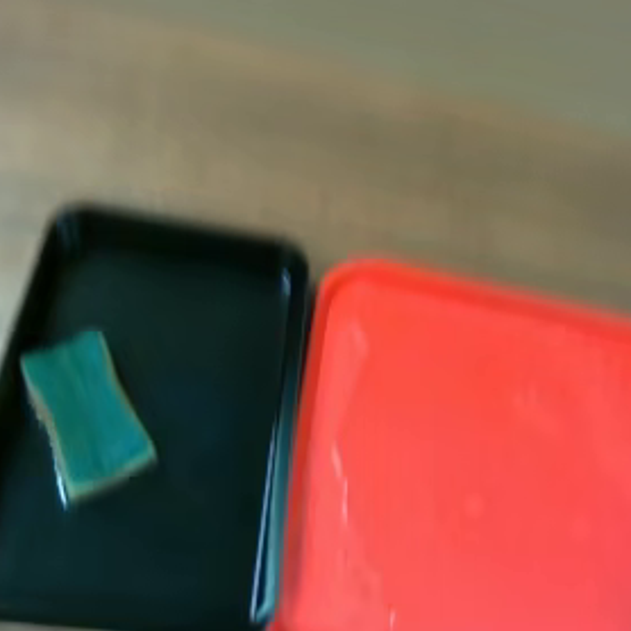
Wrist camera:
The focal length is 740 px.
### For a two-finger grasp, how wide is the blue-green sponge at x=87, y=418, in m?
approximately 0.051 m

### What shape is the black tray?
It looks like a shallow rectangle with rounded corners and raised edges.

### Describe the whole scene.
A black tray and a red tray sit side by side on a brownish surface. A blue-green sponge lies in the black tray, while the visible part of the red tray looks empty. The picture is somewhat blurry.

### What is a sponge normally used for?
Wiping and cleaning surfaces or dishes

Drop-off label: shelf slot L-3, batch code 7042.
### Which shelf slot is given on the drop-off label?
Slot L-3

